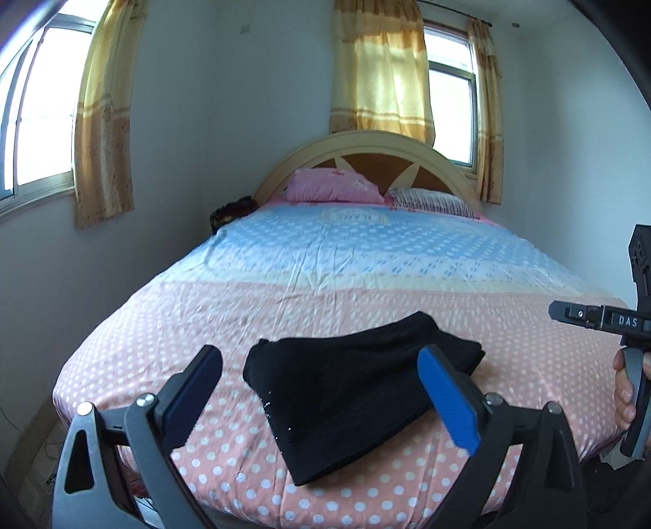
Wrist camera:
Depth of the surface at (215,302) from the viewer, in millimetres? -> 457
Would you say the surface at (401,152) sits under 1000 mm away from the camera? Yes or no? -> No
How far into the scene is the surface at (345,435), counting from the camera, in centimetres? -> 18.8
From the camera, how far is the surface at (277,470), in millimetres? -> 186
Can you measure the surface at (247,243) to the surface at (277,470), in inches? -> 27.1
